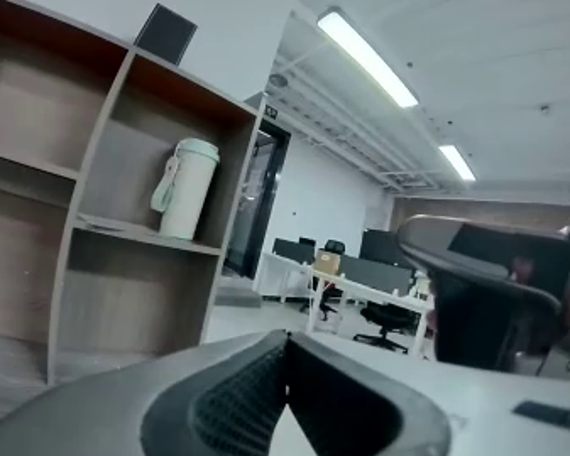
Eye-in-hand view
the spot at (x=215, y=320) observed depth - 2.62 metres
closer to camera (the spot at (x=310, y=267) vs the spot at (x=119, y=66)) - the spot at (x=119, y=66)
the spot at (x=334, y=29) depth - 1.40 metres
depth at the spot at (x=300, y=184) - 4.00 metres
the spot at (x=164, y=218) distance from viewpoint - 0.45 metres
